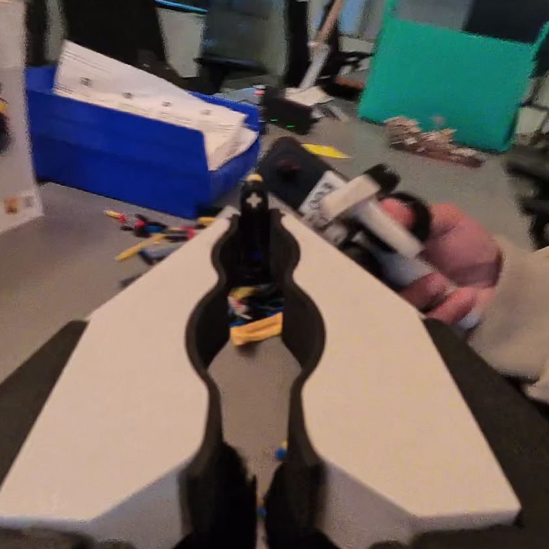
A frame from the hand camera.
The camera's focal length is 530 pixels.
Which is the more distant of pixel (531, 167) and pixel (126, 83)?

Pixel (531, 167)

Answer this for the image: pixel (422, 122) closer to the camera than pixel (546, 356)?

No

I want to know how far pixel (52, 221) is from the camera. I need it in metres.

Approx. 0.515 metres

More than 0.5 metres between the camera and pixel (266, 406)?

No

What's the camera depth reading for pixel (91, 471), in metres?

Approx. 0.069 metres

